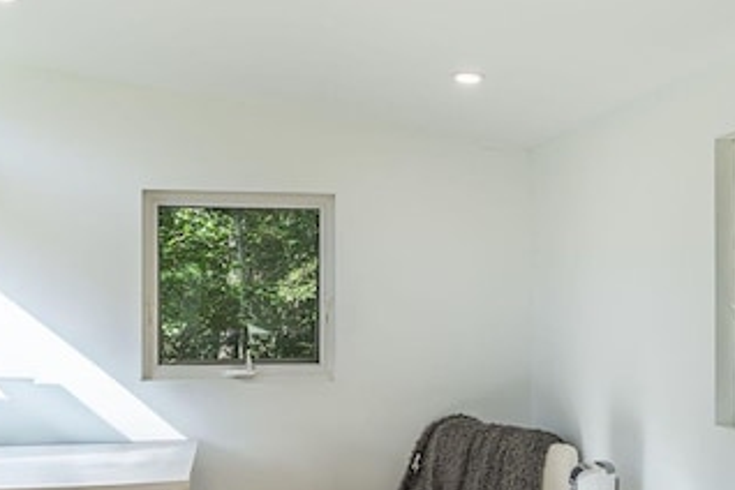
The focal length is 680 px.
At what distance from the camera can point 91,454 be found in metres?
2.66

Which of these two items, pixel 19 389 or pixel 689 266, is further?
pixel 19 389

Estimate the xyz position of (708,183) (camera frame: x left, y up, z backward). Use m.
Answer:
(-1.10, 0.19, -2.29)

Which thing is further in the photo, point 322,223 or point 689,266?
point 322,223

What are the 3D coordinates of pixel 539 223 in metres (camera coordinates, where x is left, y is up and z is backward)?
(-0.84, 0.09, -3.41)

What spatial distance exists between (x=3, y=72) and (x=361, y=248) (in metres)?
1.77

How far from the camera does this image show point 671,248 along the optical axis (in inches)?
96.0

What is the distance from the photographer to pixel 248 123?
126 inches

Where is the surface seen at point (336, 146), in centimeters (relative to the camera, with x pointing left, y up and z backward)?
(15, 45, -328)

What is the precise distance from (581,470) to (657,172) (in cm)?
110

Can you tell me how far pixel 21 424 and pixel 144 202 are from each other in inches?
44.2

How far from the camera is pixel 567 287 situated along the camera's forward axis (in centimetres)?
312

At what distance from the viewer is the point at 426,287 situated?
10.9 feet

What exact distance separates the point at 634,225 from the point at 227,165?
69.3 inches

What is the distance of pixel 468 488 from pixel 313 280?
119 cm

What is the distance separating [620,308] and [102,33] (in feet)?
7.29

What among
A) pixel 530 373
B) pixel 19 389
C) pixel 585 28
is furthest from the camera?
pixel 530 373

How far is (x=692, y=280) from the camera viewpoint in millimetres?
2328

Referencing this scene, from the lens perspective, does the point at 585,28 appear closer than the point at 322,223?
Yes

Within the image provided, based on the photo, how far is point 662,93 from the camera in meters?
2.55

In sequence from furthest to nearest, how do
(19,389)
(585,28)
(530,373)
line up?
(530,373)
(19,389)
(585,28)

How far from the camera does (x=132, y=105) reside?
3.12 metres

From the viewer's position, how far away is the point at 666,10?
6.46ft
